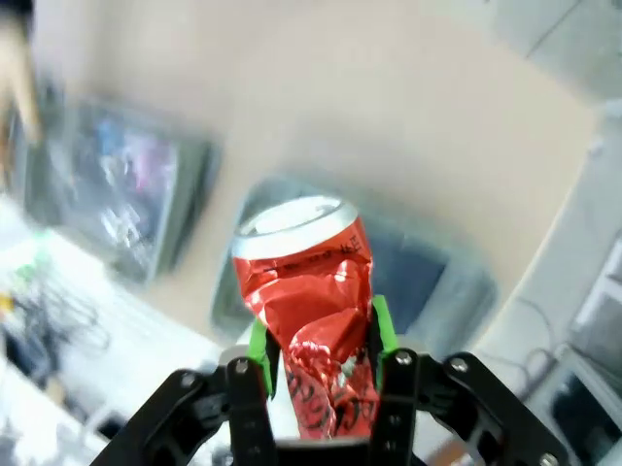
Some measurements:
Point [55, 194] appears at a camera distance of 48.8 cm.
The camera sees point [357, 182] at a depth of 43.1 cm.
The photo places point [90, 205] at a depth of 49.6 cm.
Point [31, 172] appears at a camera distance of 42.2 cm.
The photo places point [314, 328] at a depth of 12.4 cm.
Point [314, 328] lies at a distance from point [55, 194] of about 57.6 cm.
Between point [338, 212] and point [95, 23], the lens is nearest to point [338, 212].
